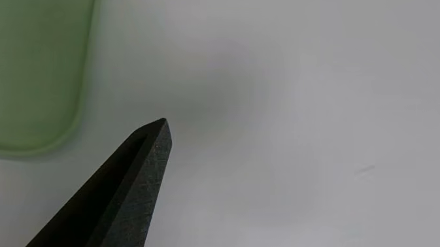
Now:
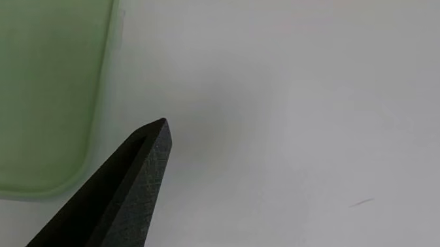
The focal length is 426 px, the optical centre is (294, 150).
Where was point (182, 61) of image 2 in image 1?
[180, 13]
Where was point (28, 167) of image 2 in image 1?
[15, 125]
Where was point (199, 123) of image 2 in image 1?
[197, 82]
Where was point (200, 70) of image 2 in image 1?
[199, 24]
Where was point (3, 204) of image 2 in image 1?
out of view
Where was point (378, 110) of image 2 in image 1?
[388, 72]
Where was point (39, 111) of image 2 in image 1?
[25, 65]
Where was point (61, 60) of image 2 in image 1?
[48, 9]
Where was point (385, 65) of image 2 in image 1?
[397, 24]
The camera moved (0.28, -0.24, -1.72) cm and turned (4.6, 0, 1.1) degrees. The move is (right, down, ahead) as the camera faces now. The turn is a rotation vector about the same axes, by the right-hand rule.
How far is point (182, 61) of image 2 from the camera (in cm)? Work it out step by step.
In image 1: (180, 13)
Lens distortion: small
With the camera's turn undone = (180, 13) rotated by (-4.6, 0, -1.1) degrees = (180, 52)
Disparity in y = 52 - 61 = -9 px, too small to triangulate
Estimated depth ~ 31.6 cm
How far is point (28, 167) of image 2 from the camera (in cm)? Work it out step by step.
In image 1: (15, 125)
Lens distortion: small
With the camera's turn undone = (15, 125) rotated by (-4.6, 0, -1.1) degrees = (15, 165)
Disparity in x = 15 - 28 = -13 px
Pixels from centre = 15 - 294 = -279 px
Depth = (focal length * move right - pixels from centre * move ahead) / disparity = (426 * 0.28 - (-279) * (-1.72)) / (-13) = (119.28 - 479.88) / (-13) = -360.6 / (-13) = 27.7 cm
